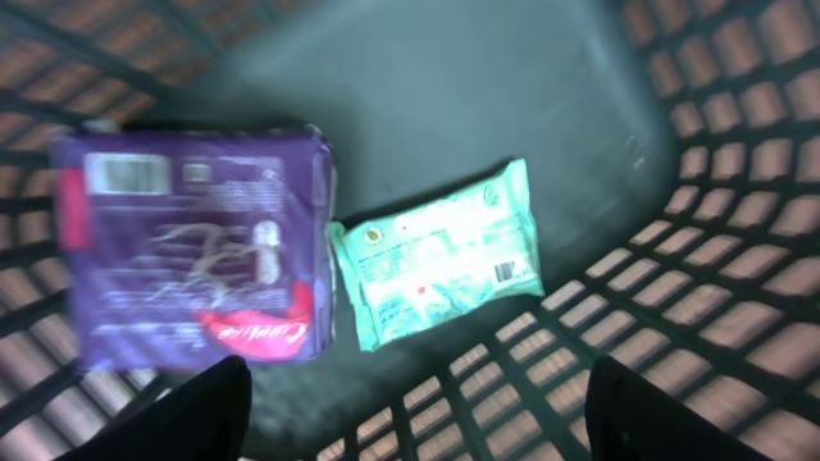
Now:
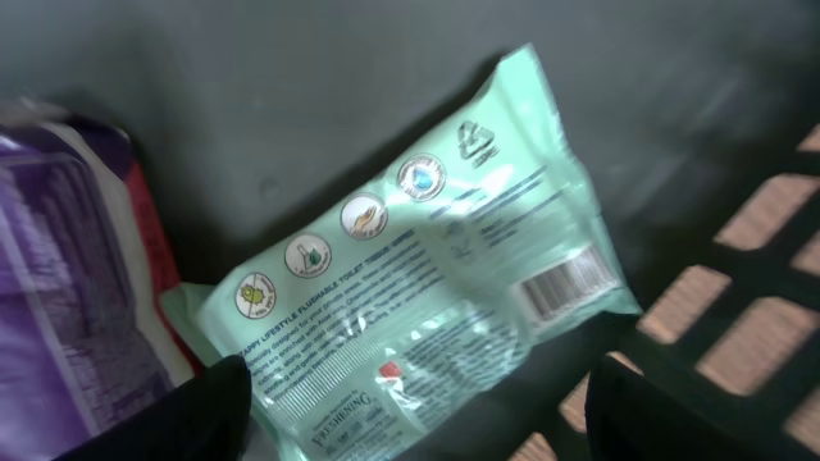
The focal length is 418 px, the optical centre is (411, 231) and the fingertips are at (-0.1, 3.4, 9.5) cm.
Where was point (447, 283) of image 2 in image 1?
[461, 255]
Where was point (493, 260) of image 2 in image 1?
[484, 251]
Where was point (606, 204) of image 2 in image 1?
[542, 241]
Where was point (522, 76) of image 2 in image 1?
[518, 173]
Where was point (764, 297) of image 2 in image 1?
[594, 294]
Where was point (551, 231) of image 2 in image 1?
[513, 244]
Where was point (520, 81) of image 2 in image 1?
[517, 175]
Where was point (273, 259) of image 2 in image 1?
[385, 221]
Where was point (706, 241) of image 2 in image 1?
[582, 271]
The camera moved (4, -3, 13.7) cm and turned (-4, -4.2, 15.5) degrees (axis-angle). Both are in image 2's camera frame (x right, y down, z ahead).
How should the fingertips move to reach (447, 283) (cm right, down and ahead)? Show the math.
Match in image 1: (461, 255)
Lens distortion: small
Corrected for the turn = (461, 255) rotated by (4, 4.2, -15.5) degrees = (493, 208)
Parallax in y = 208 - 283 = -75 px
Pixels from centre = 208 - 231 = -23 px
Depth = (focal length * move down - pixels from centre * move ahead) / parallax = (418 * (-3) - (-23) * 13.7) / (-75) = (-1254 - (-315.1)) / (-75) = -938.9 / (-75) = 12.5 cm
Right of the camera = (x - centre x) * depth / focal length = (447 - 411) * 12.5 / 418 = 1.1 cm
Down from the camera = (y - centre y) * depth / focal length = (283 - 231) * 12.5 / 418 = 1.6 cm
From the fingertips = (right, down, depth) - fingertips = (1.1, 1.6, 12.5) - (-0.1, 3.4, 9.5) = (1.2, -1.8, 3.0) cm
Between the fingers? no
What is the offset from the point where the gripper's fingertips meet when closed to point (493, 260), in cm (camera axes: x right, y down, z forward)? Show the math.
Match in image 1: (484, 251)
Lens distortion: small
Corrected for the turn = (484, 251) rotated by (4, 4.2, -15.5) degrees = (515, 197)
Parallax in y = 197 - 260 = -63 px
Pixels from centre = 197 - 231 = -34 px
Depth = (focal length * move down - pixels from centre * move ahead) / parallax = (418 * (-3) - (-34) * 13.7) / (-63) = (-1254 - (-465.8)) / (-63) = -788.2 / (-63) = 12.5 cm
Right of the camera = (x - centre x) * depth / focal length = (493 - 411) * 12.5 / 418 = 2.5 cm
Down from the camera = (y - centre y) * depth / focal length = (260 - 231) * 12.5 / 418 = 0.9 cm
From the fingertips = (right, down, depth) - fingertips = (2.5, 0.9, 12.5) - (-0.1, 3.4, 9.5) = (2.6, -2.5, 3.0) cm
Between the fingers? no
